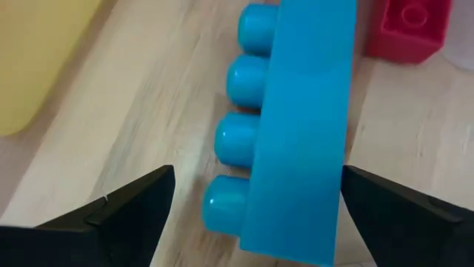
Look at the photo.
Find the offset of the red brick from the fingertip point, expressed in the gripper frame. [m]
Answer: Estimate: 0.079 meters right, 0.065 meters up and 0.039 meters forward.
